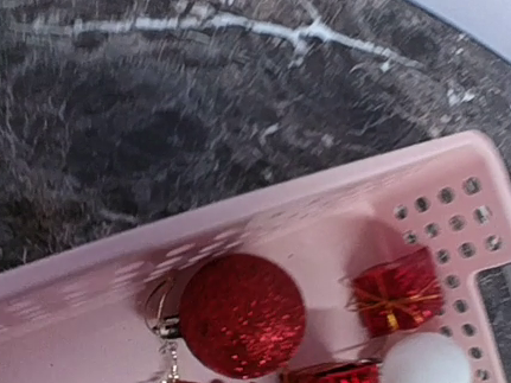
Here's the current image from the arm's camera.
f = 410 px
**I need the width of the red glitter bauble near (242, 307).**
approximately 48 mm

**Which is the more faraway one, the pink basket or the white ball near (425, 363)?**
the white ball

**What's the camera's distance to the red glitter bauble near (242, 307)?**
approximately 142 mm

